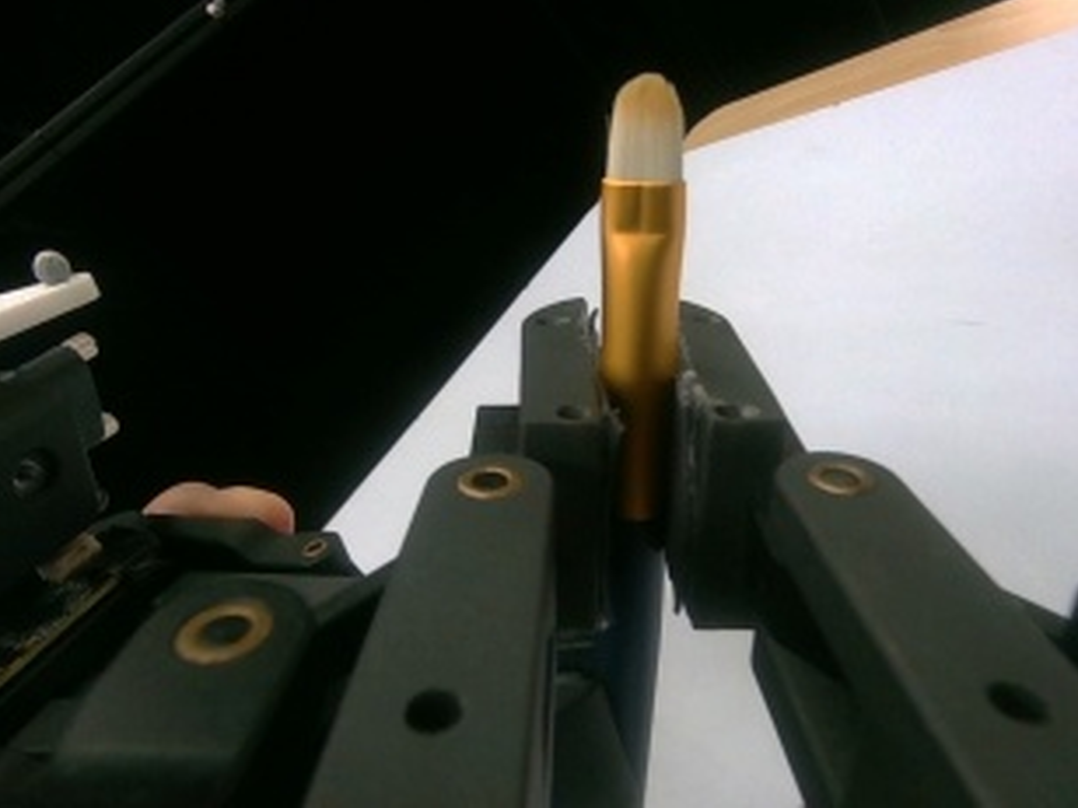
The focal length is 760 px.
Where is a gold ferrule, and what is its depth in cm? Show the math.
Location: (642, 208)
Edge pixels: (637, 519), (644, 183)
Size in pixels = √((644 − 637)² + (519 − 183)²) = 336 px
Physical size ≈ 4.3 cm
Depth = focal length × physical size / size in pixels = 760 × 4.3 / 336 = 9.7 cm
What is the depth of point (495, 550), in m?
0.065
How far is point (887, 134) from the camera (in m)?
0.368
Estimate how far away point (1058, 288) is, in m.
0.232
